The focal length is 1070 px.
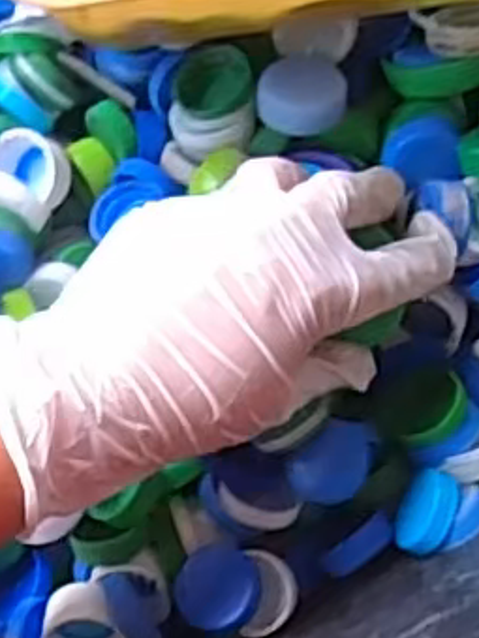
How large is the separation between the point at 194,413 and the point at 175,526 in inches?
3.63

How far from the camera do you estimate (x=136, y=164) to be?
1.389 ft

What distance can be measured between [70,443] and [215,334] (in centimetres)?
5.5

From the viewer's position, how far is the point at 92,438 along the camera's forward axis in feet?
1.002

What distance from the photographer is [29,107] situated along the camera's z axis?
0.430m

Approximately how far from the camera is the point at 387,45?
0.420m

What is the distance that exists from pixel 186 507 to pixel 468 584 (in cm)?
10.9

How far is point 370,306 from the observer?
0.348 metres

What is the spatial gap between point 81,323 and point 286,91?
13.7 centimetres

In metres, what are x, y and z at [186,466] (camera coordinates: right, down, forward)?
(-0.020, 0.055, 0.399)

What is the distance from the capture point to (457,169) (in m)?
0.401

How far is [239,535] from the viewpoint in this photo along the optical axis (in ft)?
1.296

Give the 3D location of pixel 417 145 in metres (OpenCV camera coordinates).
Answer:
(0.065, -0.063, 0.406)

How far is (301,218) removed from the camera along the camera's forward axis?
33.9 centimetres

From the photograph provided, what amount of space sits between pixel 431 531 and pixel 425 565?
12 millimetres

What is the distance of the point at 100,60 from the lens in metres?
0.435

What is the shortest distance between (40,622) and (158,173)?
17.6 cm

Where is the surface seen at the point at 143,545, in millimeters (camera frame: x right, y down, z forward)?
(-35, 83, 389)
